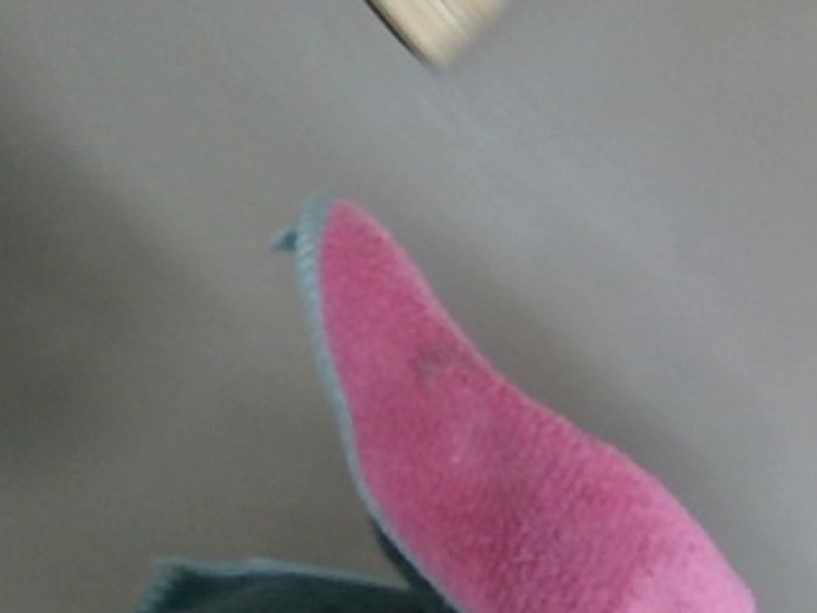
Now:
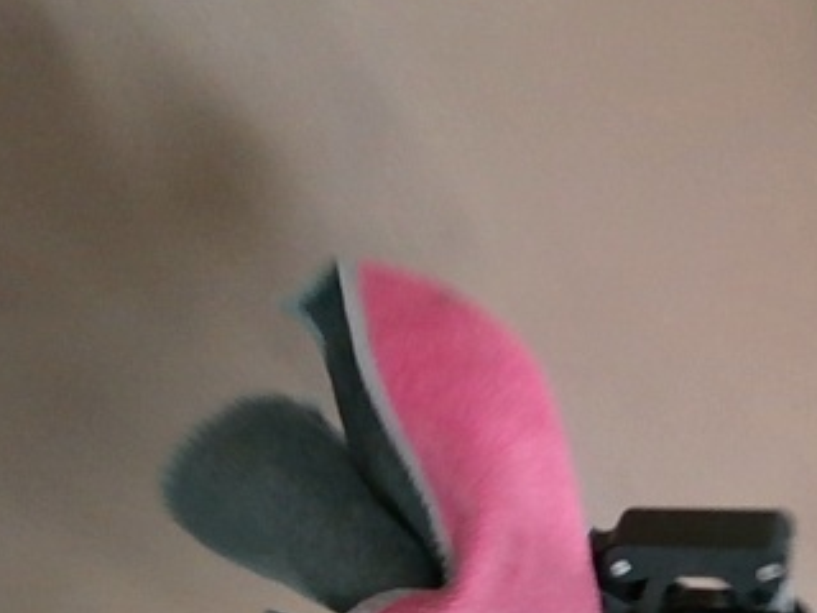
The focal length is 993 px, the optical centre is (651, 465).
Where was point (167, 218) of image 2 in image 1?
[524, 332]
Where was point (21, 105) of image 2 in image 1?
hidden
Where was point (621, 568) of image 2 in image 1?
moved
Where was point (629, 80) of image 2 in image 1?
out of view
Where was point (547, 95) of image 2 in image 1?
out of view
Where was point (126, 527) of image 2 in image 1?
out of view
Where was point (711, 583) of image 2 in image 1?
moved
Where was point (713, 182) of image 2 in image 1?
out of view
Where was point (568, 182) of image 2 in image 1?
out of view
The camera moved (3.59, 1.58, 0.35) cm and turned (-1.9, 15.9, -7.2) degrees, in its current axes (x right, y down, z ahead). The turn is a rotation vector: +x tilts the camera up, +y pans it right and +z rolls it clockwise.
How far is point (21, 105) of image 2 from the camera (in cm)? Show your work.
Same point in image 1: hidden, so can't triangulate
Depth ≈ 38.5 cm
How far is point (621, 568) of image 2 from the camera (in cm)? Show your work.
Same point in image 1: it moved, so can't triangulate
Depth ≈ 35.1 cm
